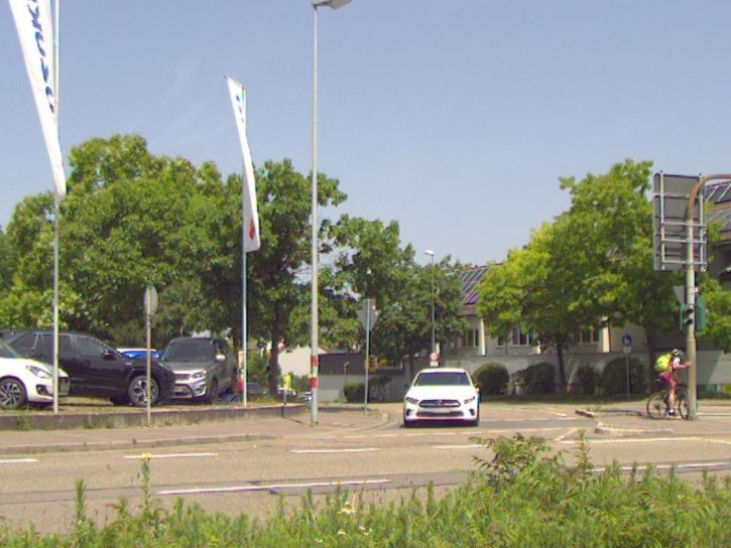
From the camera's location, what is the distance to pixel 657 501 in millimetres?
8220

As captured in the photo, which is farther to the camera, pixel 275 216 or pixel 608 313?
pixel 608 313

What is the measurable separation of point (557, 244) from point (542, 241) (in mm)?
736

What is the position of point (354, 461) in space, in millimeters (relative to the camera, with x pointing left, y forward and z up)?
(169, 13068, -2404)

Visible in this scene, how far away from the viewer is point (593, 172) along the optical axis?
180 ft

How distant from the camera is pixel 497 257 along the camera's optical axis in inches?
2373

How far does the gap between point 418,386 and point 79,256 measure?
2190 centimetres

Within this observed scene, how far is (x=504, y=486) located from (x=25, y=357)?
1381 cm

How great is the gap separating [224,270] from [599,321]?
36749 millimetres

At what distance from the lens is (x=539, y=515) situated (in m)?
6.60

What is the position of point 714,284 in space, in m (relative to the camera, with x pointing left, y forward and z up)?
(-15.97, 47.69, -0.57)

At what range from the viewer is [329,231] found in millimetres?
33374

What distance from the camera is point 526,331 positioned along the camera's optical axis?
5960cm

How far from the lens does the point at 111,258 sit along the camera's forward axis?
39829 millimetres

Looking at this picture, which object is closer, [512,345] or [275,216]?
[275,216]

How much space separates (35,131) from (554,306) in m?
40.7

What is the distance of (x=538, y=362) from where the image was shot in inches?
2461

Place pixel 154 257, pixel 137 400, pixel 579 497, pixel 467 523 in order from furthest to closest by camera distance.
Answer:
1. pixel 154 257
2. pixel 137 400
3. pixel 579 497
4. pixel 467 523

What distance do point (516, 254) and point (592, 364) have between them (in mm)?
8270

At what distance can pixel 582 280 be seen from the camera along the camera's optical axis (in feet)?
167

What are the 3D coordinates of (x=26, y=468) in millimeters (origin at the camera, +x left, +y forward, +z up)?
(4044, 11392, -2232)

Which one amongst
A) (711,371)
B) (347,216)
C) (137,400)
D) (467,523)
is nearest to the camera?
(467,523)

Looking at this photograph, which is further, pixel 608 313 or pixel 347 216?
pixel 608 313
